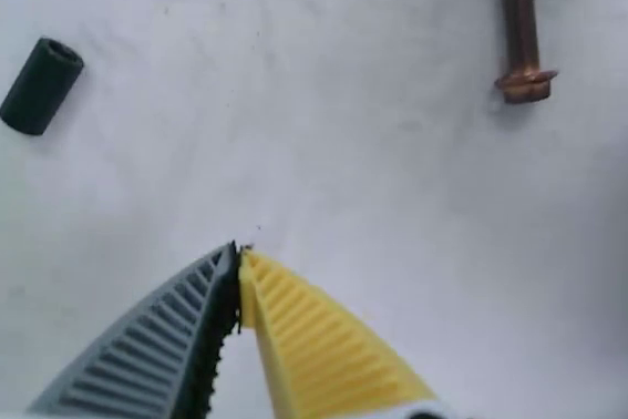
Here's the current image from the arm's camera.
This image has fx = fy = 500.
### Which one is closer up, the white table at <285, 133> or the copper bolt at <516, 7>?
The copper bolt, I think.

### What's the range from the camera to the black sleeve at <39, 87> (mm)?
The black sleeve at <39, 87> sits about 207 mm away.

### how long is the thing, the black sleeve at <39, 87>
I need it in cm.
Roughly 4 cm.

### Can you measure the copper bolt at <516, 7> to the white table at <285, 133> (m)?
About 0.10 m.

